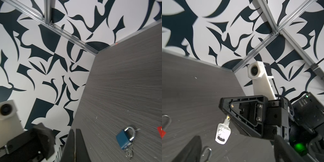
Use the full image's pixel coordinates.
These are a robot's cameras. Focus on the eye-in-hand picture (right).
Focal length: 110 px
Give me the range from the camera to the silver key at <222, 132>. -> 5.7 inches
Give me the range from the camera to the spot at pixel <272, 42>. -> 31.2 inches
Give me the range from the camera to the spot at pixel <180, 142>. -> 11.2 inches
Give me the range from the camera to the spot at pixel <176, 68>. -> 16.6 inches
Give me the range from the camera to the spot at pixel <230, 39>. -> 24.8 inches
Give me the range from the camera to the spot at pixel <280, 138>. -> 3.5 inches
